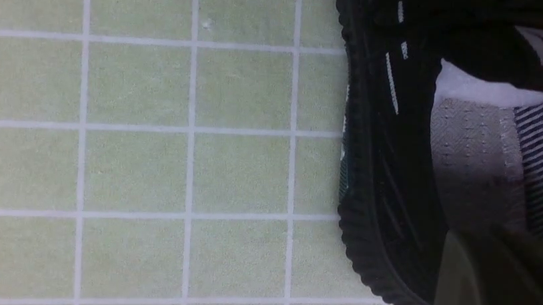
What distance is the point at (520, 47) from the camera at (meters)? Format: JSON
Answer:
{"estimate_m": 0.194}
Report the depth value at the point at (393, 105). Answer in meters. Format: JSON
Answer:
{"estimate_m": 0.233}
Checking: how far is the point at (337, 172) from my camera right now (meters)? Format: JSON
Answer:
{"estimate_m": 0.292}
Which is closer to the camera if you compare the point at (498, 21) and the point at (327, 297)? Format: JSON
Answer:
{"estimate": "point at (498, 21)"}
What's the camera depth reading for the point at (2, 262) (meters)? Format: JSON
Answer:
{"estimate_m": 0.269}
Estimate the true distance between the point at (517, 202) and the point at (393, 105). Answer in meters. Format: JSON
Answer:
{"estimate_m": 0.094}
